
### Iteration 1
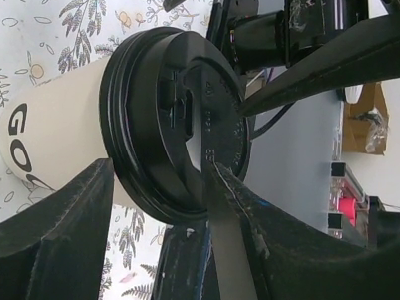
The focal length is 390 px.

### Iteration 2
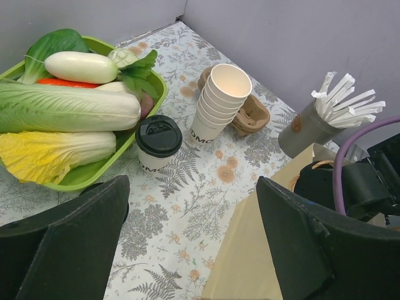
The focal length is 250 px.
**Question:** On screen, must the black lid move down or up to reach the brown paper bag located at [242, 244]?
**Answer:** Down

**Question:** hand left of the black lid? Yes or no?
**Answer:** No

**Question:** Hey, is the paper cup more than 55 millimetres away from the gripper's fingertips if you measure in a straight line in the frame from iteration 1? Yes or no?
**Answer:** No

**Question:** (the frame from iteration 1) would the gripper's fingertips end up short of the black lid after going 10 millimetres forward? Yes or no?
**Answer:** Yes

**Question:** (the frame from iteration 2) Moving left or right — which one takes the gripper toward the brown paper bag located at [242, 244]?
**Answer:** Right

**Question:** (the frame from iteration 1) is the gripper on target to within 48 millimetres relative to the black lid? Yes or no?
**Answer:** Yes

